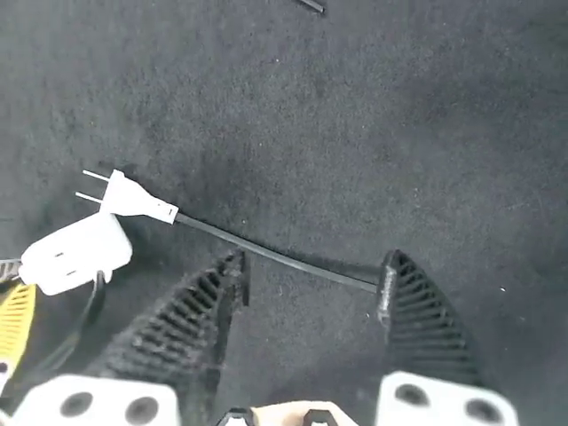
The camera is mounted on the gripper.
What depth does the camera see the point at <484, 73> at (millimetres)? Return JSON. Answer: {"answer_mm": 202}
What depth would a depth sensor at the camera report for the two-prong plug at pixel <133, 200> (millimetres)? Return JSON. Answer: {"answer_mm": 228}
Tell me how far into the scene the point at <359, 154> sits, measured from the camera. Measure in millimetres. Return JSON. Answer: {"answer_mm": 217}
Say the depth of the point at <209, 101>. Measure in millimetres. Return JSON. Answer: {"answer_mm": 212}
The point at <19, 160> is how far from the camera (millimetres)? Return JSON. Answer: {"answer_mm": 226}
How much is the distance from the two-prong plug at pixel <133, 200> to the point at <19, 160> (millimetres)? Return JSON. Answer: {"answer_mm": 67}
Find the distance between the point at <455, 301> and the camera. Measure in millimetres. Return JSON. Answer: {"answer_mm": 240}
